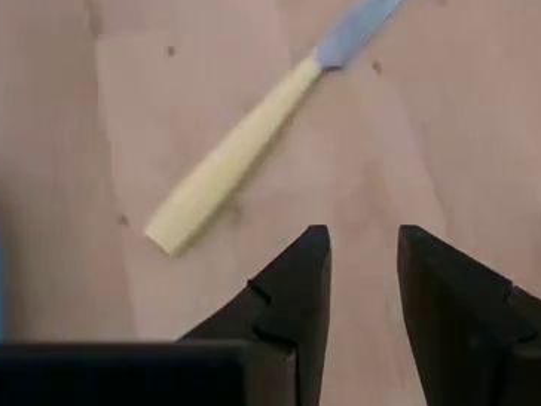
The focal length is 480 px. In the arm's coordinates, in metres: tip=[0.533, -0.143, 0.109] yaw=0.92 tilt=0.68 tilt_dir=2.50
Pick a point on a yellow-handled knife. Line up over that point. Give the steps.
Yellow-handled knife: pixel (281, 100)
Where the gripper would land: (339, 281)
Gap right in the picture ≈ -0.027 m
Gap up in the picture ≈ 0.081 m
Picture right, in the arm's axes = (cos(yaw), sin(yaw)) = (cos(0.92), sin(0.92)) = (0.606, 0.796)
Picture up, in the arm's axes = (-sin(yaw), cos(yaw)) = (-0.796, 0.606)
Move = gap right * picture right + gap up * picture up = -0.027 * (0.606, 0.796) + 0.081 * (-0.796, 0.606) = (-0.081, 0.028) m
New position = tip + move = (0.533, -0.143) + (-0.081, 0.028) = (0.452, -0.115) m
Distance to move = sqrt((-0.081)^2 + 0.028^2) = 0.086 m
Lined up before the move (within 0.02 m)? 0.086 >= 0.02, so no
